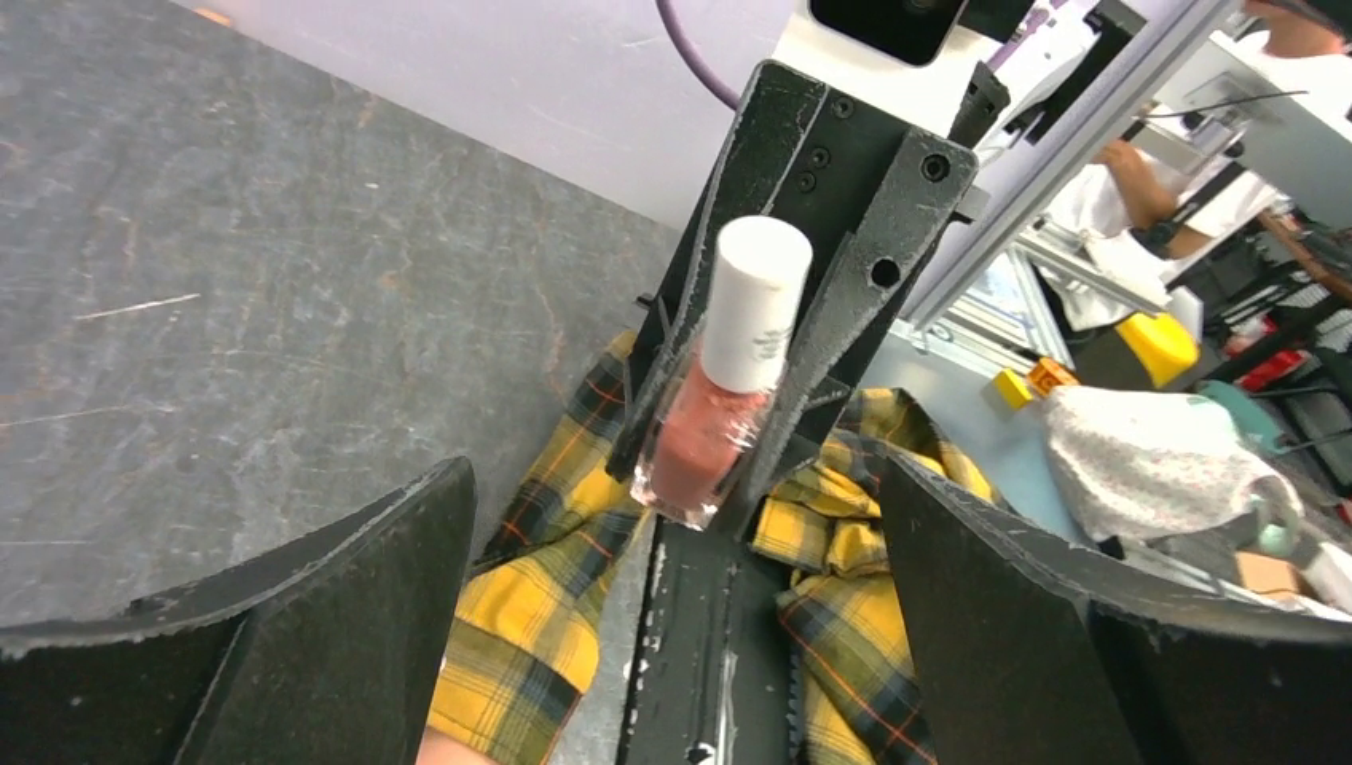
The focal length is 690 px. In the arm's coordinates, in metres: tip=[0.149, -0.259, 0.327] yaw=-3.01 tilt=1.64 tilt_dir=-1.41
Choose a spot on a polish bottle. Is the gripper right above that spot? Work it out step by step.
Polish bottle: pixel (716, 402)
Where the gripper would land: (678, 469)
Offset right in the image ≈ -0.001 m
Offset up in the image ≈ 0.001 m
Image right, in the arm's axes = (cos(yaw), sin(yaw)) = (cos(-3.01), sin(-3.01)) = (-0.991, -0.131)
Image up, in the arm's axes = (-sin(yaw), cos(yaw)) = (0.131, -0.991)
Move = offset right · image right + offset up · image up = -0.001 · (-0.991, -0.131) + 0.001 · (0.131, -0.991) = (0.001, -0.001) m
Goal = tip + move = (0.149, -0.259) + (0.001, -0.001) = (0.150, -0.260) m
Distance to move = √(0.001² + (-0.001)²) = 0.001 m
Lined up (within 0.02 m)? 0.001 < 0.02, so yes
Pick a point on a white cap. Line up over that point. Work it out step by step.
White cap: pixel (762, 262)
Where the gripper would land: (678, 469)
Offset right in the image ≈ -0.007 m, after correcting for the viewing angle (in raw pixels, the point is right of the landing spot)
Offset up in the image ≈ 0.004 m
Image right, in the arm's axes = (cos(yaw), sin(yaw)) = (cos(-3.01), sin(-3.01)) = (-0.991, -0.131)
Image up, in the arm's axes = (-sin(yaw), cos(yaw)) = (0.131, -0.991)
Move = offset right · image right + offset up · image up = -0.007 · (-0.991, -0.131) + 0.004 · (0.131, -0.991) = (0.007, -0.003) m
Goal = tip + move = (0.149, -0.259) + (0.007, -0.003) = (0.156, -0.262) m
Distance to move = √(0.007² + (-0.003)²) = 0.008 m
Already lined up (within 0.02 m)? 0.008 < 0.02, so yes
